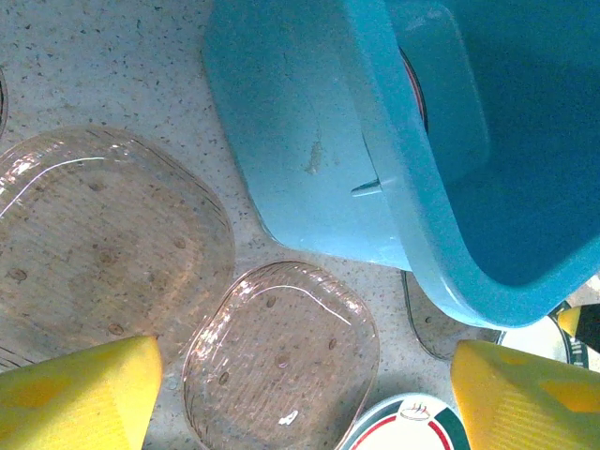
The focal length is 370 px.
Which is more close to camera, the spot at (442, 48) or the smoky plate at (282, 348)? The smoky plate at (282, 348).
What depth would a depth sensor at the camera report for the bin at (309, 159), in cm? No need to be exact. Approximately 16 cm.
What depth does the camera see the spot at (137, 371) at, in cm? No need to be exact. Approximately 8 cm.
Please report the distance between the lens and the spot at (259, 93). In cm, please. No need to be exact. Approximately 18 cm.
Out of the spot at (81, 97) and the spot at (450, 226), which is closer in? The spot at (450, 226).
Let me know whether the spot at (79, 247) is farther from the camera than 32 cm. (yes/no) No.
